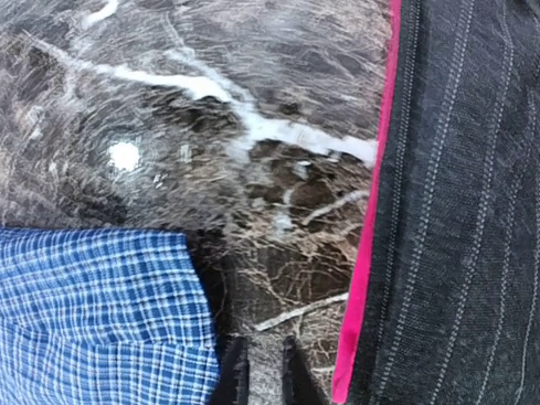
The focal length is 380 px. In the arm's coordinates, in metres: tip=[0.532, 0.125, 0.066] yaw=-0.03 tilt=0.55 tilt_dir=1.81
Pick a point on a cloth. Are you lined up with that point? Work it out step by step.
Cloth: at (51, 327)
Spot straight below the gripper: (286, 301)
Offset right in the image ≈ -0.102 m
Offset up in the image ≈ -0.019 m
Image right, in the arm's axes = (cos(yaw), sin(yaw)) = (cos(-0.03), sin(-0.03)) = (1.000, -0.030)
Image up, in the arm's axes = (-sin(yaw), cos(yaw)) = (0.030, 1.000)
Move = offset right × image right + offset up × image up = -0.102 × (1.000, -0.030) + (-0.019) × (0.030, 1.000) = (-0.103, -0.016) m
Target = tip + move = (0.532, 0.125) + (-0.103, -0.016) = (0.429, 0.109) m
Distance to move = √((-0.103)² + (-0.016)²) = 0.104 m
Lined up (within 0.02 m)? 0.104 ≥ 0.02, so no
